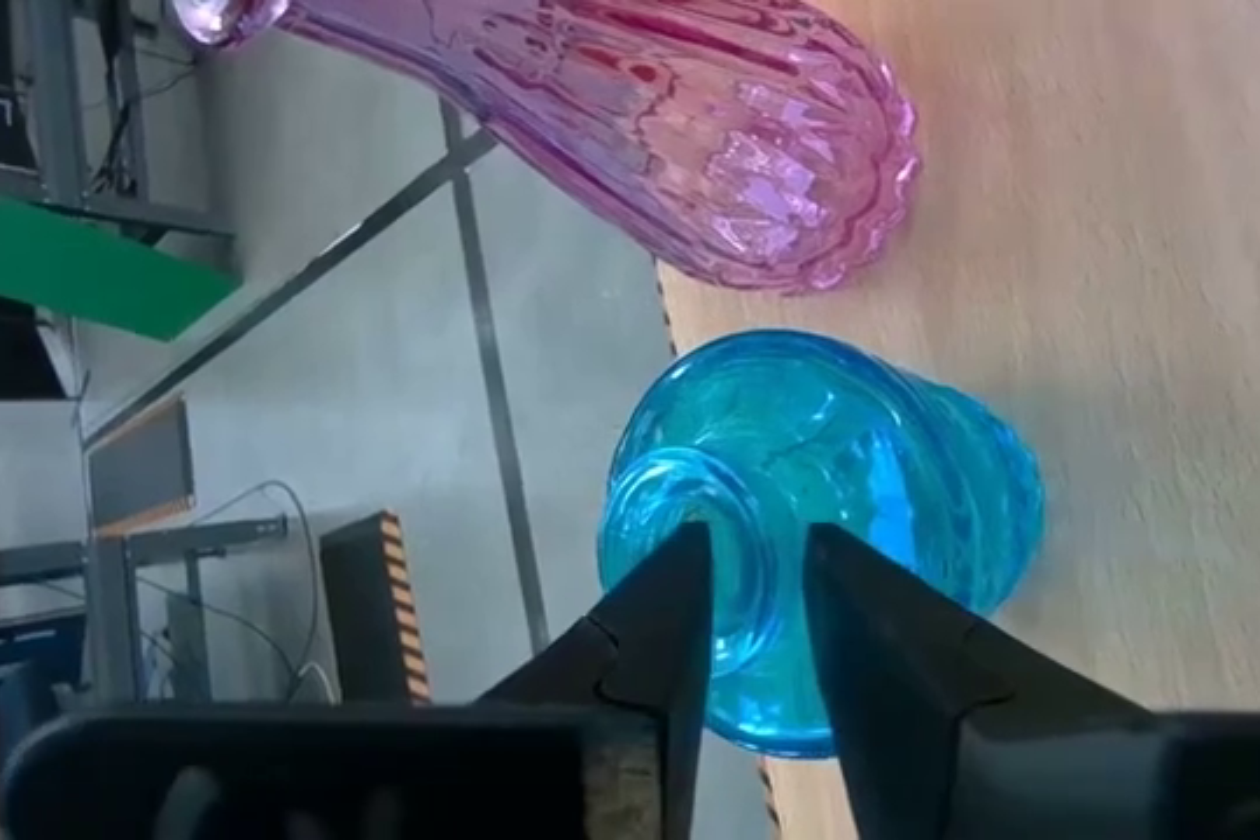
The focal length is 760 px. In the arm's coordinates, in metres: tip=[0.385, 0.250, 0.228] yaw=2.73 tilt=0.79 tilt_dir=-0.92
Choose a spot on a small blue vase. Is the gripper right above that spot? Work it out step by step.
Small blue vase: pixel (785, 435)
Where the gripper would land: (770, 558)
Error right in the image ≈ -0.004 m
Error up in the image ≈ 0.018 m
Image right, in the arm's axes = (cos(yaw), sin(yaw)) = (cos(2.73), sin(2.73)) = (-0.916, 0.400)
Image up, in the arm's axes = (-sin(yaw), cos(yaw)) = (-0.400, -0.916)
Move = error right × image right + error up × image up = -0.004 × (-0.916, 0.400) + 0.018 × (-0.400, -0.916) = (-0.004, -0.018) m
New position = tip + move = (0.385, 0.250) + (-0.004, -0.018) = (0.381, 0.232) m
Length of the move = √((-0.004)² + (-0.018)²) = 0.018 m
Lined up (within 0.02 m)? 0.018 < 0.02, so yes
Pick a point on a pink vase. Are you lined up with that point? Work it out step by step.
Pink vase: pixel (708, 113)
Where the gripper would land: (770, 558)
Error right in the image ≈ -0.031 m
Error up in the image ≈ 0.081 m
Image right, in the arm's axes = (cos(yaw), sin(yaw)) = (cos(2.73), sin(2.73)) = (-0.916, 0.400)
Image up, in the arm's axes = (-sin(yaw), cos(yaw)) = (-0.400, -0.916)
Move = error right × image right + error up × image up = -0.031 × (-0.916, 0.400) + 0.081 × (-0.400, -0.916) = (-0.004, -0.087) m
New position = tip + move = (0.385, 0.250) + (-0.004, -0.087) = (0.381, 0.163) m
Length of the move = √((-0.004)² + (-0.087)²) = 0.087 m
Lined up (within 0.02 m)? 0.087 ≥ 0.02, so no
